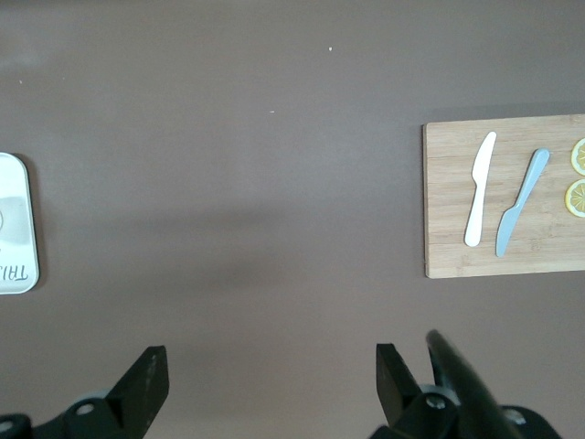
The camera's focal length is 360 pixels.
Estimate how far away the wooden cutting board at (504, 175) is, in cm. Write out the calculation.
Physical span ≈ 23.6 cm
Edge pixels: (503, 119), (506, 274)
Span in pixels = √((506 − 503)² + (274 − 119)²) = 155 px
Distance from the camera = focal length × physical span ÷ span in pixels = 360 × 23.6 ÷ 155 = 54.8 cm
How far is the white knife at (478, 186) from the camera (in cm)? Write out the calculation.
Physical span ≈ 16.7 cm
Edge pixels: (469, 246), (486, 136)
Span in pixels = √((486 − 469)² + (246 − 136)²) = 111 px
Distance from the camera = focal length × physical span ÷ span in pixels = 360 × 16.7 ÷ 111 = 54.2 cm
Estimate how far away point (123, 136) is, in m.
0.539
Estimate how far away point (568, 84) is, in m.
0.527
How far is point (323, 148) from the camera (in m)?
0.539
